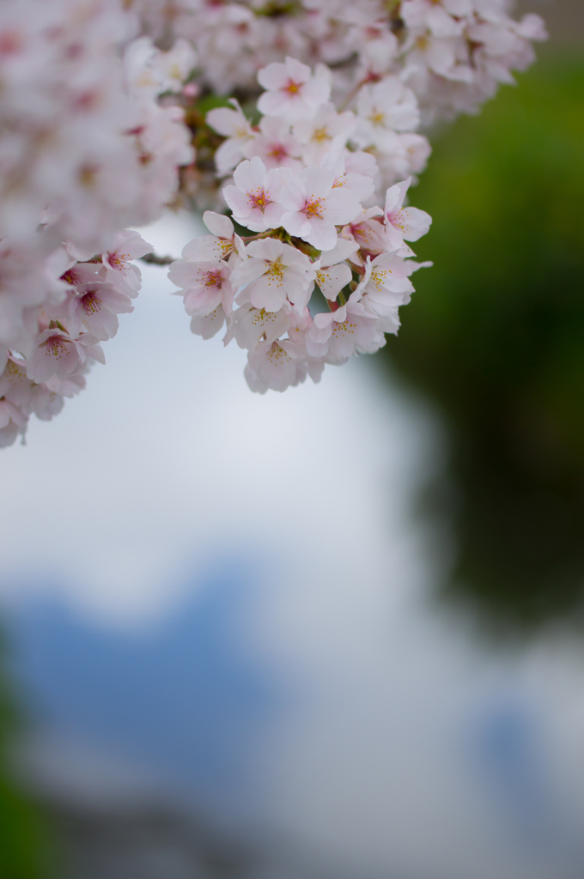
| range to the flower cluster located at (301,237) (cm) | 40.8 |
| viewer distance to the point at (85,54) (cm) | 30.9 |
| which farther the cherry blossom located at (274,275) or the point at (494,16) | point at (494,16) |
